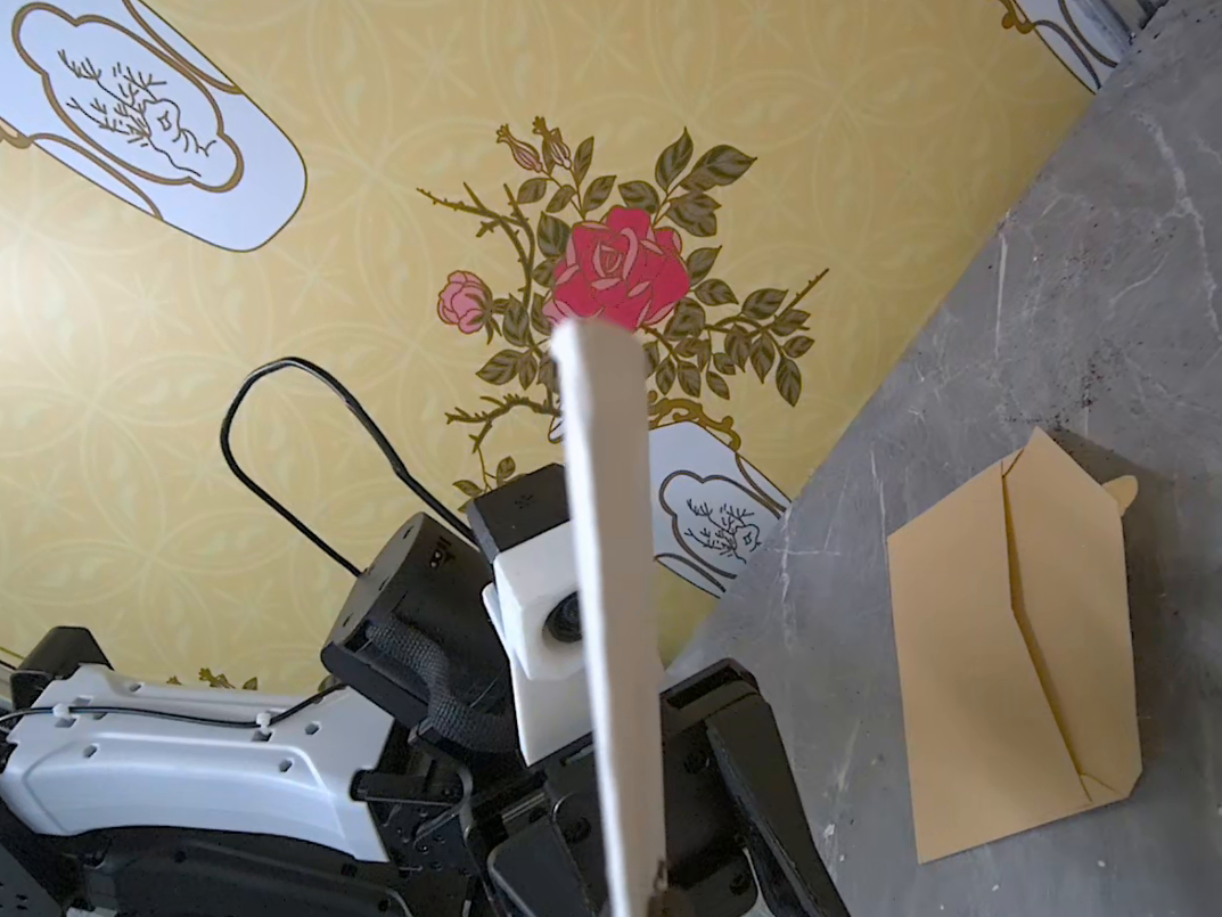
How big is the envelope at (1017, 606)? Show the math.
True span ~ 20.8 cm
Opposite edges: (1007, 458), (1034, 825)
Span in pixels = sqrt((1034 - 1007)**2 + (825 - 458)**2) = 368 px
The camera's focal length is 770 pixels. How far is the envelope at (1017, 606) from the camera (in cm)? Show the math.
Distance from the camera = focal length * true span / span in pixels = 770 * 20.8 / 368 = 43.5 cm
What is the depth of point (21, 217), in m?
0.559
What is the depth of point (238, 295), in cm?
60.6
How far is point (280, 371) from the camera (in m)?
0.632
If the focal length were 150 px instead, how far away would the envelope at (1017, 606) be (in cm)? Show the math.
Distance from the camera = focal length * true span / span in pixels = 150 * 20.8 / 368 = 8.5 cm
